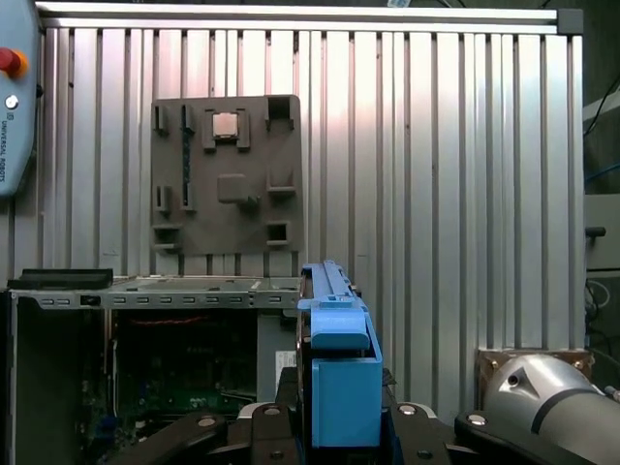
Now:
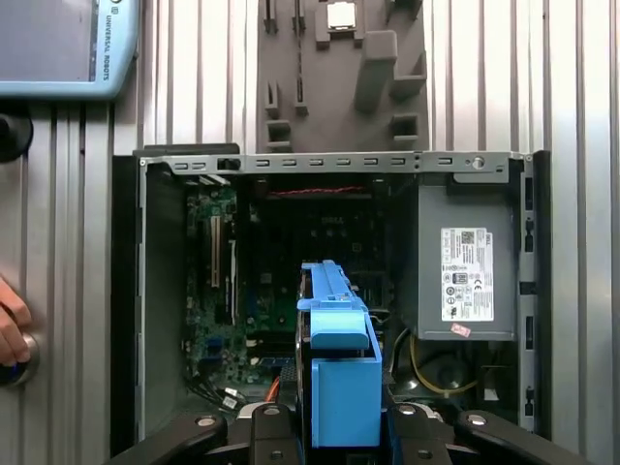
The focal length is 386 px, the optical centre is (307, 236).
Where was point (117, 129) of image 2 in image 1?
[18, 222]
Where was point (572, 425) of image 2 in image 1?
out of view
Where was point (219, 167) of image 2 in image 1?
[82, 302]
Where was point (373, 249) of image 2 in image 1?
[251, 337]
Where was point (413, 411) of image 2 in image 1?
on the gripper
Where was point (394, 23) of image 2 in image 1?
[275, 132]
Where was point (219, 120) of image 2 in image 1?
[117, 214]
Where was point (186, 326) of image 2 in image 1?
[81, 408]
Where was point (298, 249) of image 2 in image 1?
[185, 337]
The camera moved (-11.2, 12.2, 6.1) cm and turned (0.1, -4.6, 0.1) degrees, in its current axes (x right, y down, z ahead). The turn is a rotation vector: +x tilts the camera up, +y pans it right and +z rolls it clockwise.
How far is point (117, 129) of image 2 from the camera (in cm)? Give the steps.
In image 1: (18, 222)
Lens distortion: small
Without the rotation = (18, 222) rotated by (-0.1, 4.6, -0.1) degrees = (64, 224)
Disparity in y = 224 - 129 = 95 px
Pixels from centre = 224 - 236 = -12 px
Depth = (focal length * move down - pixels from centre * move ahead) / disparity = (386 * 12.2 - (-12) * 6.1) / 95 = (4709.2 - (-73.2)) / 95 = 4782.4 / 95 = 50.3 cm
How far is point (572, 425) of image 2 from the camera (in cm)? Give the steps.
In image 1: out of view, so can't triangulate
Depth ~ 46.4 cm
